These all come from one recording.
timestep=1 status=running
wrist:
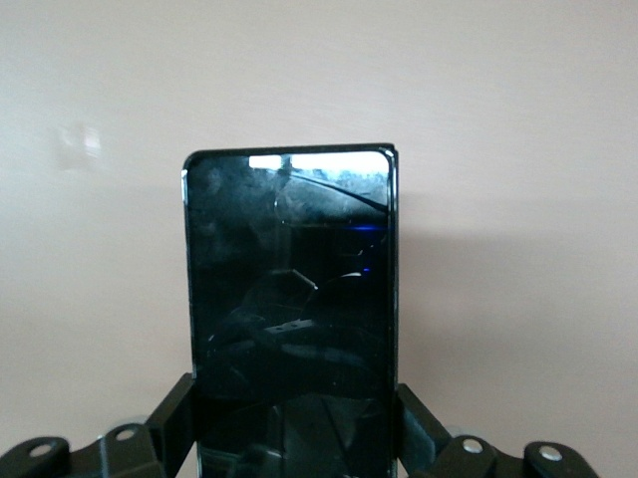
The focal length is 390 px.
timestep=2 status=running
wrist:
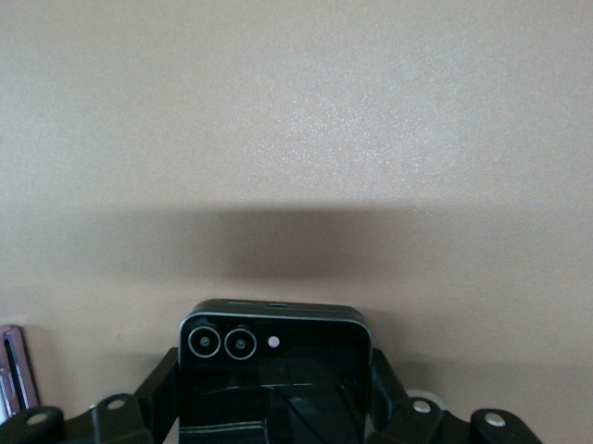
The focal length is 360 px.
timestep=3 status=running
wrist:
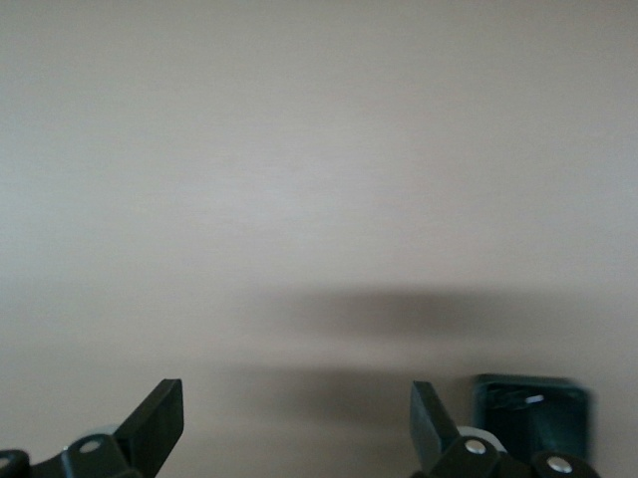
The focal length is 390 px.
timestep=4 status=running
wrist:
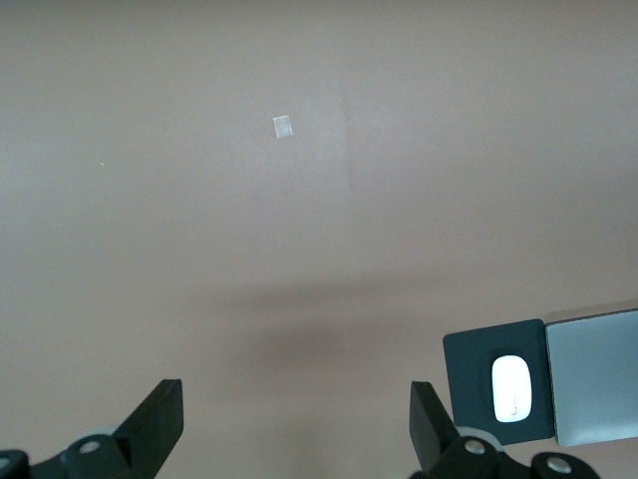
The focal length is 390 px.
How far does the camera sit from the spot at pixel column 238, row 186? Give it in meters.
0.586 metres.
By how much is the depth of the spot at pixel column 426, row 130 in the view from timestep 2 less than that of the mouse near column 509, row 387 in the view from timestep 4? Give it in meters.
0.478 metres.
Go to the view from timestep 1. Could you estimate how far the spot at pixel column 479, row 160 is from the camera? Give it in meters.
0.213 metres.
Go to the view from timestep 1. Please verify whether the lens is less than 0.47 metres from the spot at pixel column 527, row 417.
Yes.
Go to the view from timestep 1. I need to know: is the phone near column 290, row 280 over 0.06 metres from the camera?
Yes.
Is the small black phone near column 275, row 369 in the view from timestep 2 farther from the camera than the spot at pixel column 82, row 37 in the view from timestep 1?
No.
